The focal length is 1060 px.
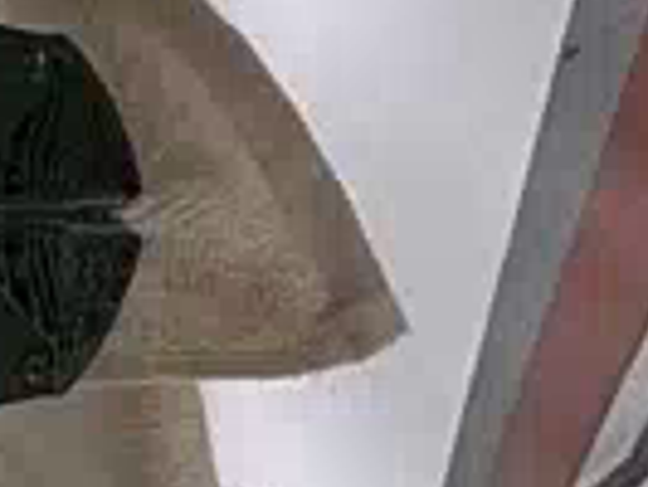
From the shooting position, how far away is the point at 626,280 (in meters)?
3.731

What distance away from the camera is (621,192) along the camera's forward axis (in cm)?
314.1

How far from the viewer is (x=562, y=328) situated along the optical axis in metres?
3.607

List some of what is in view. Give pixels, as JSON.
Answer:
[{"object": "towel", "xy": [231, 221]}]

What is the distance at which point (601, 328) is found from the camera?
154.72 inches

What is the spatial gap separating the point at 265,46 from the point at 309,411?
33.9cm

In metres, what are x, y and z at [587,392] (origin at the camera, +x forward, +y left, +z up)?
(4.363, -1.118, -0.629)

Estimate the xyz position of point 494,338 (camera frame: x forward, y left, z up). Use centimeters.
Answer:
(325.0, -53.8, -29.5)

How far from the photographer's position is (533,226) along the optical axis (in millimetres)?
2879

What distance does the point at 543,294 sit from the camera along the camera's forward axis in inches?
128.97

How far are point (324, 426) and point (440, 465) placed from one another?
0.263 m

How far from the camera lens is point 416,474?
977 millimetres

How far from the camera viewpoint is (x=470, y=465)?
3.915 m
